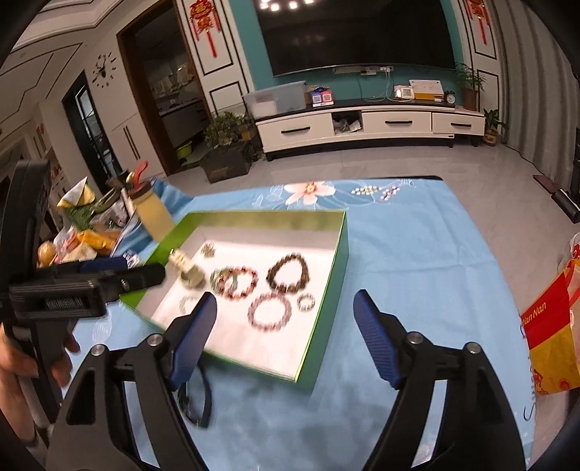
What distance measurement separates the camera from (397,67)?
1.340 m

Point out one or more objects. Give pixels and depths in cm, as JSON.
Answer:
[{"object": "white floor", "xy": [398, 166], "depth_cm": 138.3}]

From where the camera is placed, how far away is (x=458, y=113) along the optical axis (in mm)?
1225

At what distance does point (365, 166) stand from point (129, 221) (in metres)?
1.459

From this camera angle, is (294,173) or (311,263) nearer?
(311,263)

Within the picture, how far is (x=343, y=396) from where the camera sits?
17.2 centimetres

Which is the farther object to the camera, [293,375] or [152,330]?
[152,330]

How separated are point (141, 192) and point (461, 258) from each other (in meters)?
0.596

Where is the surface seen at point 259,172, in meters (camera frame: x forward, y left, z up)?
(1.760, 0.224, 0.517)

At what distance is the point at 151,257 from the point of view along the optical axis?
0.305 metres

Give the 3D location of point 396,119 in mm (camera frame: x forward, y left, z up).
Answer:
(1429, -866, 913)

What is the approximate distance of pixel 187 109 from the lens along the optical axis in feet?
9.608

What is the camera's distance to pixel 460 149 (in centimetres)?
142.6

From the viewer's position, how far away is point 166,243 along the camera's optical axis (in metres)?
0.334

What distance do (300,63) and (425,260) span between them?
1906mm

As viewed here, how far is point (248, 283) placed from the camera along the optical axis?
315mm

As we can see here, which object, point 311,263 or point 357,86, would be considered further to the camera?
point 357,86

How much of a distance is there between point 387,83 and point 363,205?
5.991 ft
